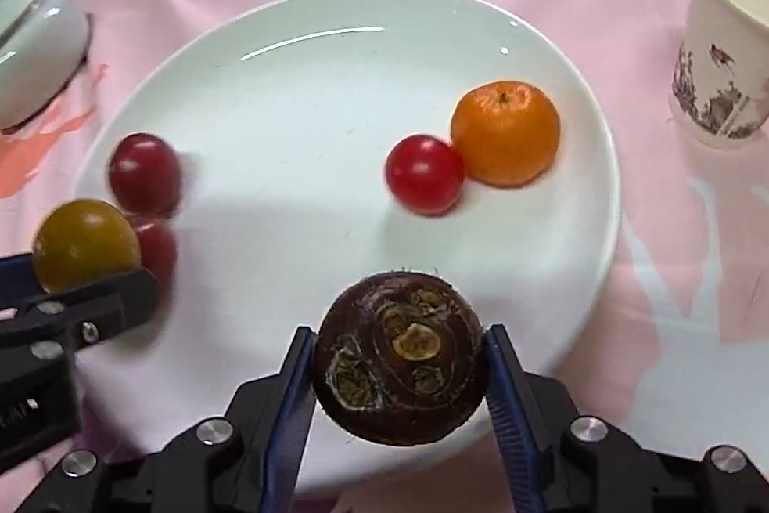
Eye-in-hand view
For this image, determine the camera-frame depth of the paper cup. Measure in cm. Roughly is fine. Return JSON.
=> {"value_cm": 13}
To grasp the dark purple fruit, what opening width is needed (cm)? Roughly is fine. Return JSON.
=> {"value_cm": 4}
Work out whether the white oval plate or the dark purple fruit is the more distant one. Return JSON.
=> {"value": "white oval plate"}
